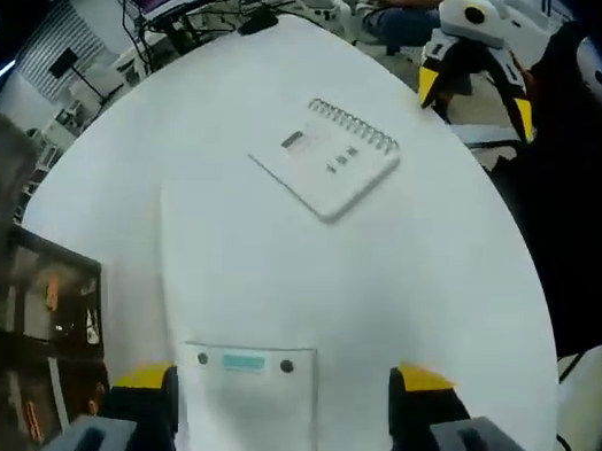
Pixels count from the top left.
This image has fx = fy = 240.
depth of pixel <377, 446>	0.10 metres
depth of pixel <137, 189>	0.25 metres
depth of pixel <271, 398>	0.12 metres
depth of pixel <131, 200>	0.25 metres
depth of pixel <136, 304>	0.18 metres
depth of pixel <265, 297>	0.17 metres
